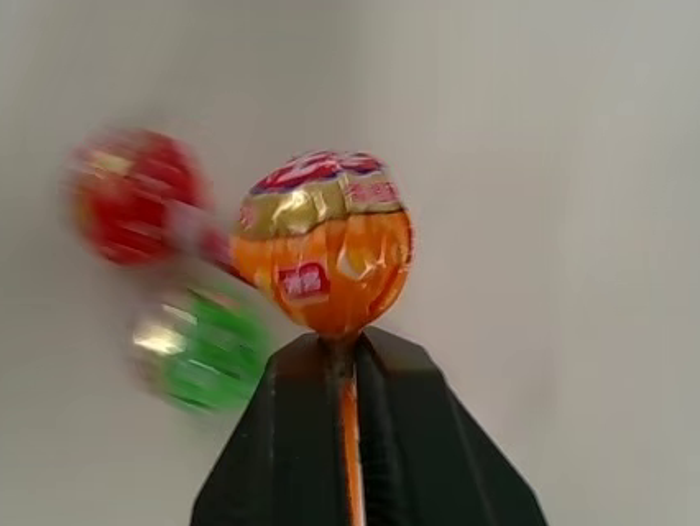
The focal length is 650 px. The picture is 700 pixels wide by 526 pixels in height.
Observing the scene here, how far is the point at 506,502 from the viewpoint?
6.5 centimetres

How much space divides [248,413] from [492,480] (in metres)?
0.028

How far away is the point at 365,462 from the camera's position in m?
0.076

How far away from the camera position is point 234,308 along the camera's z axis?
5.75 inches

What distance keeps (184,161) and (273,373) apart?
0.293ft

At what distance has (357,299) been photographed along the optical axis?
0.296 ft

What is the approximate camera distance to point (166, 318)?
14.5cm

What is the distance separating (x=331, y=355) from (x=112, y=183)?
0.267 ft

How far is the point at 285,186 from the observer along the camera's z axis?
9.5 centimetres

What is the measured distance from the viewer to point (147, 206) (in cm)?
14.6

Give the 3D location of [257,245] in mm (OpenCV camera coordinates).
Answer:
(-14, -2, 94)

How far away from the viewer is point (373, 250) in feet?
0.296

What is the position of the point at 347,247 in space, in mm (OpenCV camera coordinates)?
(0, -2, 89)

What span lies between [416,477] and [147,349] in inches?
3.70

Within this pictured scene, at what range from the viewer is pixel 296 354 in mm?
84

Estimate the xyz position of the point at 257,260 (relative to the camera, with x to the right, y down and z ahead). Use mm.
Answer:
(-14, 0, 94)
